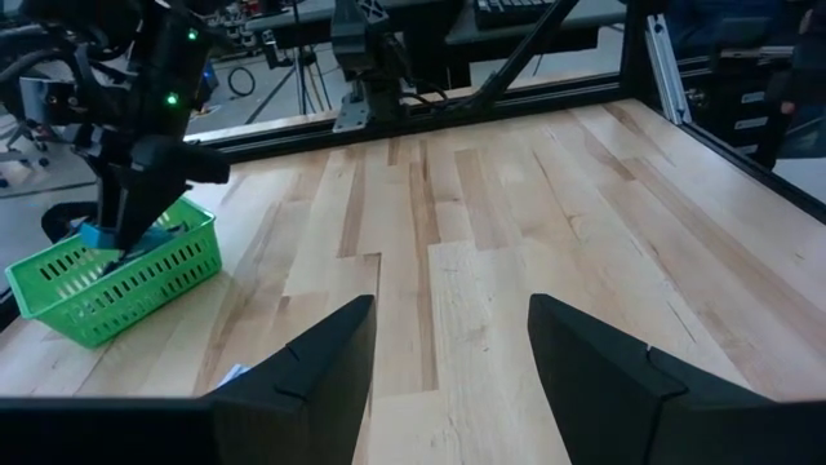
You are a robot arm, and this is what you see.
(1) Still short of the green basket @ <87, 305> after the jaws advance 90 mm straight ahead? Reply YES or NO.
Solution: YES.
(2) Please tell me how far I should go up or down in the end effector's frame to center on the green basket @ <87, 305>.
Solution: Down 107 mm.
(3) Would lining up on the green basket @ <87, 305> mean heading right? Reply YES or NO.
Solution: NO.
